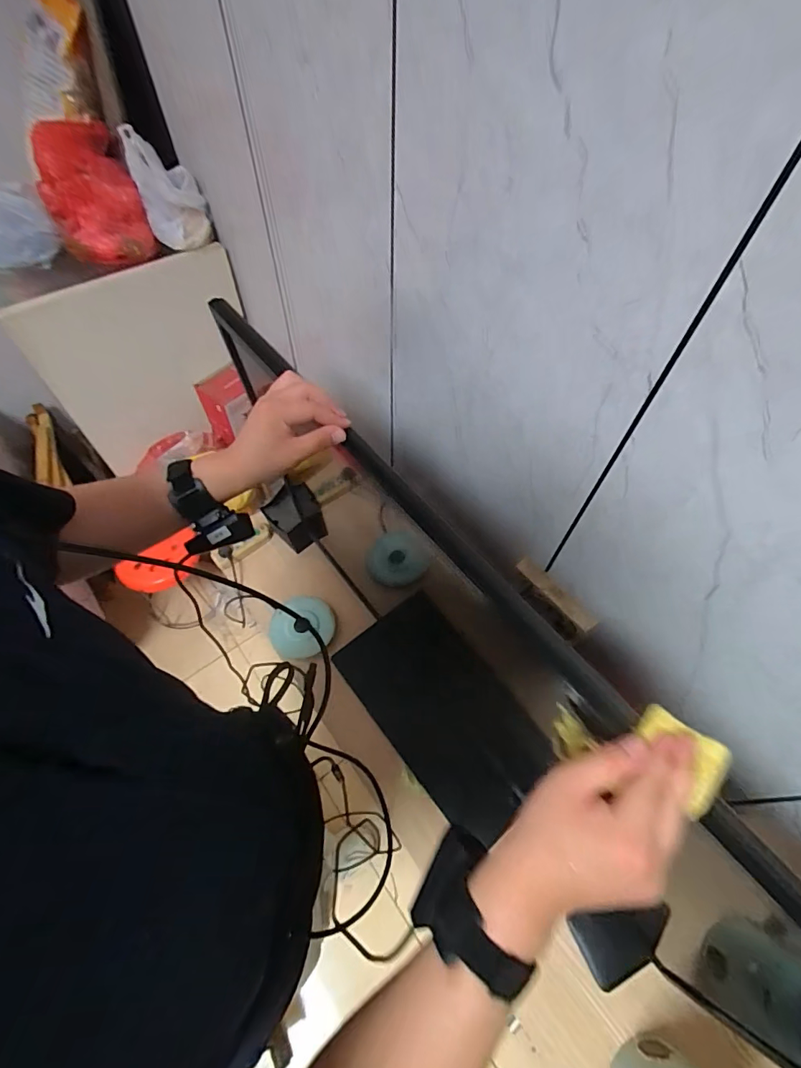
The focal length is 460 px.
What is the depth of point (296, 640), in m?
1.094
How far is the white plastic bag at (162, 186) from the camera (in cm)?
107.3
